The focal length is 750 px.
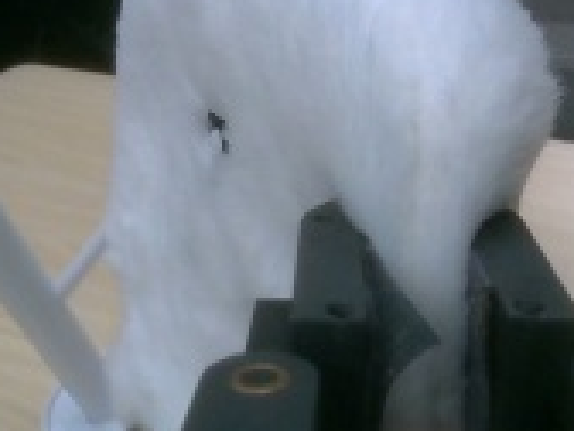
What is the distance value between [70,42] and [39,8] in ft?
0.25

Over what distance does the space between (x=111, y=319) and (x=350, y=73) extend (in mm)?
332

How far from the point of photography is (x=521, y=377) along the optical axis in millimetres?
76

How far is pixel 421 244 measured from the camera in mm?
92

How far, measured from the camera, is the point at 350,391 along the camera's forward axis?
78 millimetres

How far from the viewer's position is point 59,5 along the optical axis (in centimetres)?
111.3

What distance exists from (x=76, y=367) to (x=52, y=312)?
0.03 m

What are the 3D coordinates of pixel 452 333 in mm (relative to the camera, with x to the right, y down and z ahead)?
(21, 15, 92)

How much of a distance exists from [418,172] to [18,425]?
0.33m

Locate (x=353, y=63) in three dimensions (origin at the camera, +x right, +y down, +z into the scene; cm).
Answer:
(0.9, -1.9, 9.4)

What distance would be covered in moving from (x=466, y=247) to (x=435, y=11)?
30 millimetres

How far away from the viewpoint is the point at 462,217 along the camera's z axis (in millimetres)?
92

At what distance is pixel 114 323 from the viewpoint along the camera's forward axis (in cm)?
40.0

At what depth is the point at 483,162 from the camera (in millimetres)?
92

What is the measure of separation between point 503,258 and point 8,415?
0.34 meters

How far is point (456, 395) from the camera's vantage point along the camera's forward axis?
9.3 centimetres

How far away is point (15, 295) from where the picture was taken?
286 mm

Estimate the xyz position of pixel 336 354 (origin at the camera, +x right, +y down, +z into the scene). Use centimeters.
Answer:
(0.5, 1.4, 7.7)
